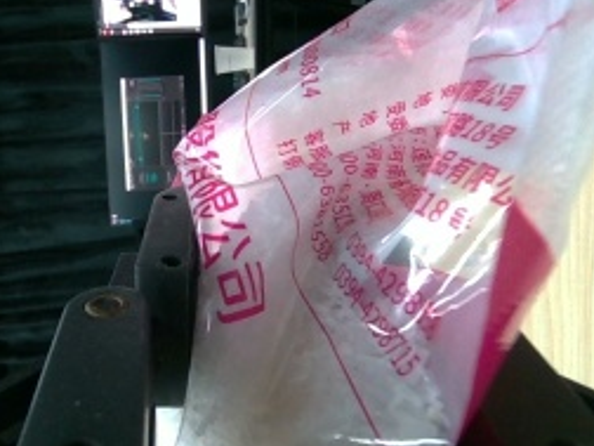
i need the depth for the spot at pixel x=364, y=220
90 mm.

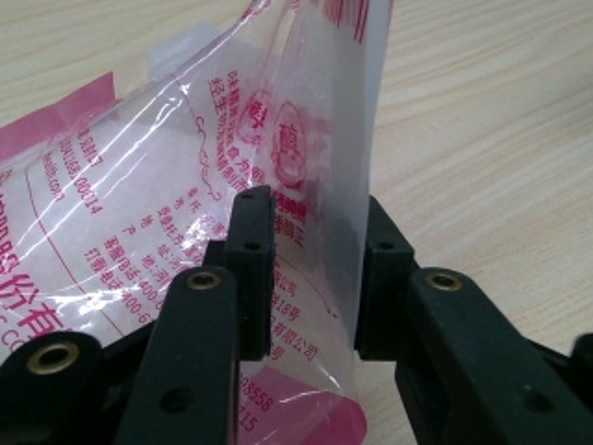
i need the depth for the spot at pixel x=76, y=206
91 mm.

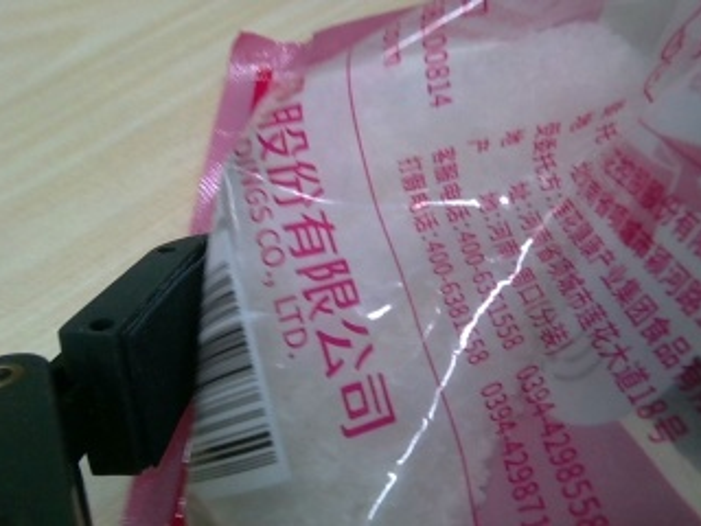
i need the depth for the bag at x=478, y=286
69 mm.

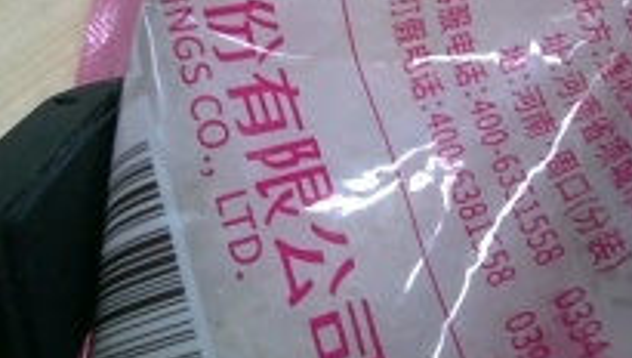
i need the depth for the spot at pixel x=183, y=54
67 mm.

